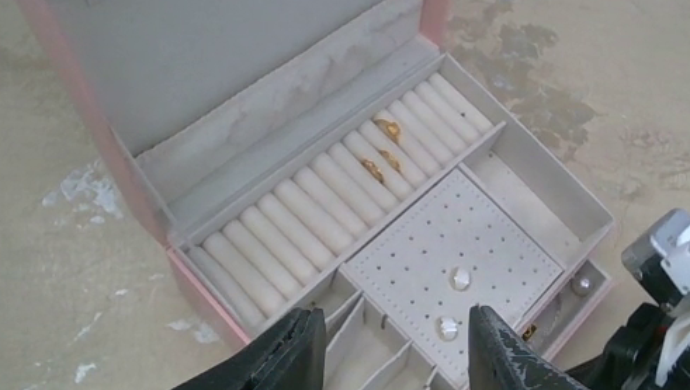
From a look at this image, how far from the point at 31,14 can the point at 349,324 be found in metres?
0.205

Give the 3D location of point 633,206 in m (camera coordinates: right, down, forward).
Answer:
(0.247, 0.010, 0.489)

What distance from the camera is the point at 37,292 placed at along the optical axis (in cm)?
39.4

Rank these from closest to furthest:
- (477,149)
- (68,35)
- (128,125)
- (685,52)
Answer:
(68,35), (128,125), (477,149), (685,52)

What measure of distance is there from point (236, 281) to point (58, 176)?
6.51 inches

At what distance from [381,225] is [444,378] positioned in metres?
0.097

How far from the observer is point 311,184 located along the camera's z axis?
0.377 meters

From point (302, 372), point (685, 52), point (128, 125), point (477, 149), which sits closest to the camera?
point (302, 372)

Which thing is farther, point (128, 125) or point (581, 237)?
point (581, 237)

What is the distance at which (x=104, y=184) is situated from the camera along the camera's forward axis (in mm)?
429

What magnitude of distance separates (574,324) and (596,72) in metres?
0.256

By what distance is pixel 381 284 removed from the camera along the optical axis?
350mm

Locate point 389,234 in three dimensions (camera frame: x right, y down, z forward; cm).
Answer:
(2.8, 2.4, 36.4)

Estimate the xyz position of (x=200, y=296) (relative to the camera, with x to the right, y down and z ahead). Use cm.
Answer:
(-7.9, 5.7, 34.6)

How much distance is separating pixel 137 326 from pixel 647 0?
566 millimetres

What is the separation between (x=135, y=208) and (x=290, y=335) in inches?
9.14

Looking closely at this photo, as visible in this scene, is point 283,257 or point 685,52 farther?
point 685,52

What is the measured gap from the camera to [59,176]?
1.402 feet

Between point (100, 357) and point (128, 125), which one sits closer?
point (128, 125)

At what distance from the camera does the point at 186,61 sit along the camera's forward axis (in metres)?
0.288

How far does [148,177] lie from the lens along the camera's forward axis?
308 mm

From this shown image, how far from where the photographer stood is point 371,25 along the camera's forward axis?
0.361m

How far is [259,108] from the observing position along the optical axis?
1.109 feet
